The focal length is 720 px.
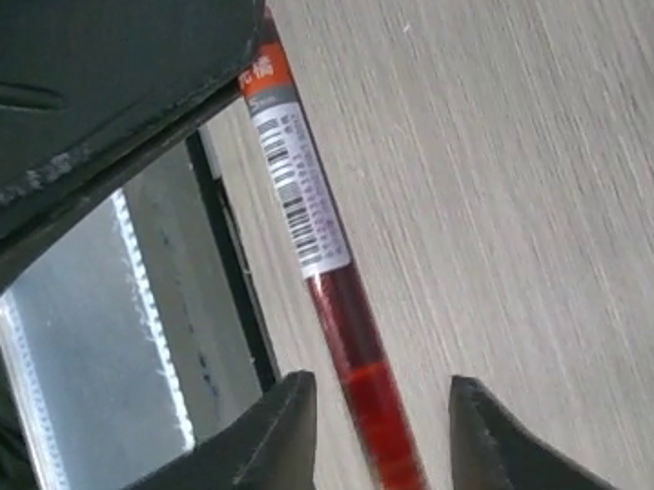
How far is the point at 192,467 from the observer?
0.09 metres

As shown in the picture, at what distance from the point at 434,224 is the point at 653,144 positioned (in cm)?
10.5

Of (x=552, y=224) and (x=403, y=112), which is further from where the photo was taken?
(x=403, y=112)

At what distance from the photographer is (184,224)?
48.5 cm

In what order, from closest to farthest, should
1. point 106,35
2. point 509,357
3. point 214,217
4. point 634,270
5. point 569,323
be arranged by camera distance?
point 106,35, point 634,270, point 569,323, point 509,357, point 214,217

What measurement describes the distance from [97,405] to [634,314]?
557mm

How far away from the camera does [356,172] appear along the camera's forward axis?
0.35 metres

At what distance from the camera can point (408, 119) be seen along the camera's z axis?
0.31 metres

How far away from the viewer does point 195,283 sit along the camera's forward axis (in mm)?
487

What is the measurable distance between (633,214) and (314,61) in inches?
7.20

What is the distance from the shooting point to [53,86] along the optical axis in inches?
4.82

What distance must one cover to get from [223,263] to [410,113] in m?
0.19

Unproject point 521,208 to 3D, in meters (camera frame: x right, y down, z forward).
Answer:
(0.075, -0.014, 0.272)

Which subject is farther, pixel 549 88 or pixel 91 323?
pixel 91 323

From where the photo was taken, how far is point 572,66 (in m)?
0.25

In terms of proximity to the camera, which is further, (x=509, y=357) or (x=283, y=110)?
(x=509, y=357)

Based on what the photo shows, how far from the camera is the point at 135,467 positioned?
0.63 metres

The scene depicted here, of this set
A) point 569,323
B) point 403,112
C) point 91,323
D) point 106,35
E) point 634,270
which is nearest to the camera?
point 106,35

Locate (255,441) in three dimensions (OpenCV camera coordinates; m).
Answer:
(-0.010, 0.028, 0.102)

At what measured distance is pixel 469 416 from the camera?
0.11 meters

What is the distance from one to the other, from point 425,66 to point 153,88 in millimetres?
198

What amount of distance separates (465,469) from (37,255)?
0.300ft

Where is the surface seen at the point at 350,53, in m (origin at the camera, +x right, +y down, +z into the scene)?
(0.012, -0.088, 0.337)
